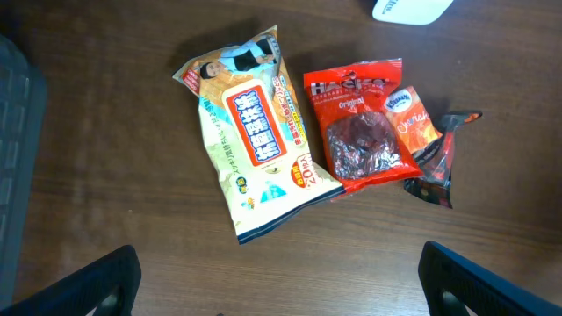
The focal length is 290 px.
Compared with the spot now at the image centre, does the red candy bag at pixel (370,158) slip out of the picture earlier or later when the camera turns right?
later

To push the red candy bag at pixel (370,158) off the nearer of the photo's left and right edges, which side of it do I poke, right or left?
left

